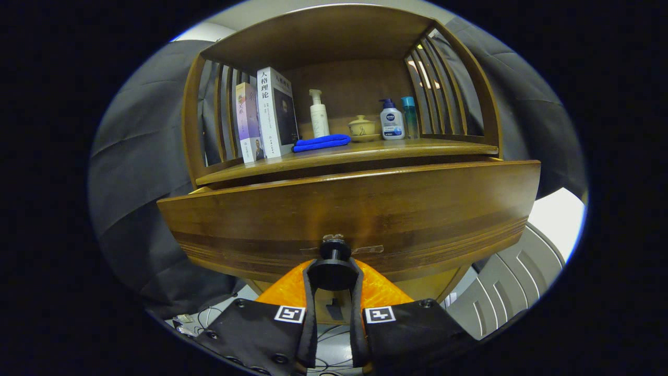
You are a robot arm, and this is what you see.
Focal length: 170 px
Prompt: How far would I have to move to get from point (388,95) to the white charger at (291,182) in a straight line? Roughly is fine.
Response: I don't see the white charger anywhere in the frame.

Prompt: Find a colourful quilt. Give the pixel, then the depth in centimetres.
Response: I'd need a view that shows the colourful quilt, and this one doesn't.

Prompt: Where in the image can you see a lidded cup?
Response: (361,127)

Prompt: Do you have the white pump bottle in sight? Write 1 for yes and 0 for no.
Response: 1

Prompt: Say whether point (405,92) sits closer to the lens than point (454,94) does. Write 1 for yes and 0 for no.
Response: 0

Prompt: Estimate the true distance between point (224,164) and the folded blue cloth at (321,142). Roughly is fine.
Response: Around 23 centimeters, point to point.

